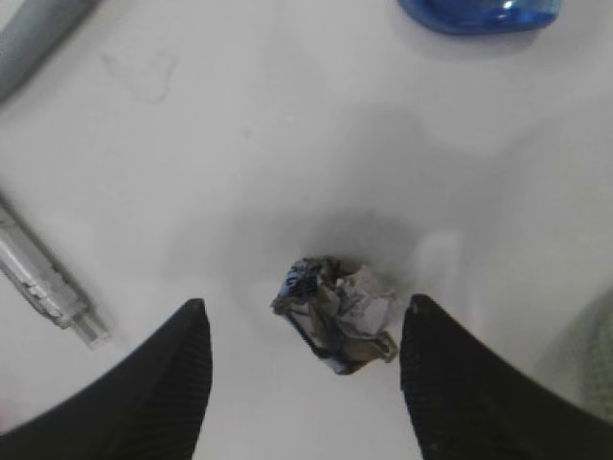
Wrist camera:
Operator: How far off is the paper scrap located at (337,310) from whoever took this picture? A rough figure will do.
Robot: 13cm.
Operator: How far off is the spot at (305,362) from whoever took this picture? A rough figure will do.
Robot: 16cm.
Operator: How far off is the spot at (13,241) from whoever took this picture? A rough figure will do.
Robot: 14cm.
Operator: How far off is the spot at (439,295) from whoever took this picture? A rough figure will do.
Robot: 15cm.
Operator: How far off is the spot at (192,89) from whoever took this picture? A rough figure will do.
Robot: 14cm.
